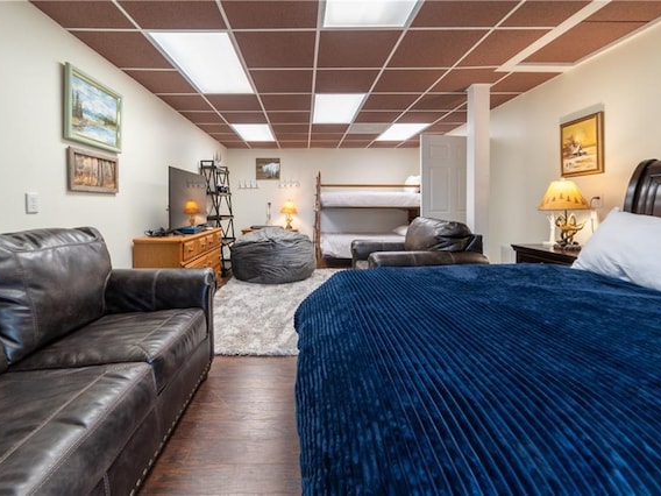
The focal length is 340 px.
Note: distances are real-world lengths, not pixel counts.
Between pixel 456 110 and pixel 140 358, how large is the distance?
444 centimetres

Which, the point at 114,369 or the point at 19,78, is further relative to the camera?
the point at 19,78

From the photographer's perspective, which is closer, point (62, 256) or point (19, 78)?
point (62, 256)

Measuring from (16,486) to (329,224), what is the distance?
6295 mm

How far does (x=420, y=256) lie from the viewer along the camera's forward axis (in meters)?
2.74

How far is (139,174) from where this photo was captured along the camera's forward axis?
349 centimetres

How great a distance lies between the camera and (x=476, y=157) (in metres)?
3.62

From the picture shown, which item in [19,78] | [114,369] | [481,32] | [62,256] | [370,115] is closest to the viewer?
[114,369]

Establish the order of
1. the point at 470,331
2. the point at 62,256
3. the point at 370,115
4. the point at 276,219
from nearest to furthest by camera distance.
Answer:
the point at 470,331 → the point at 62,256 → the point at 370,115 → the point at 276,219

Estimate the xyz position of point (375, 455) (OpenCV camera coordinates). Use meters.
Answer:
(0.06, 0.28, 0.46)

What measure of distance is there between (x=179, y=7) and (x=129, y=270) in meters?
1.71

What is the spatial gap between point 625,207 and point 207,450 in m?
3.12

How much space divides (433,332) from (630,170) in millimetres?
2847

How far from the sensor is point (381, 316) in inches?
40.7

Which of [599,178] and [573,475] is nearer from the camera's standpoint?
[573,475]

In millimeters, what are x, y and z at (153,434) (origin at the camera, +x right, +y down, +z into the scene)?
(-673, 711, 1302)

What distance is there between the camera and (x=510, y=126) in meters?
4.07

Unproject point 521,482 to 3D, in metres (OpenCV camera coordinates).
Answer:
(0.23, 0.29, 0.40)

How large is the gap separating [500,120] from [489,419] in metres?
4.62

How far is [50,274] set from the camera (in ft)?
4.98

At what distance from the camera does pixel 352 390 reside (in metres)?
0.63

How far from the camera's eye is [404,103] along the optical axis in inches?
160

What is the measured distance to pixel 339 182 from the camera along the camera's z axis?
688cm
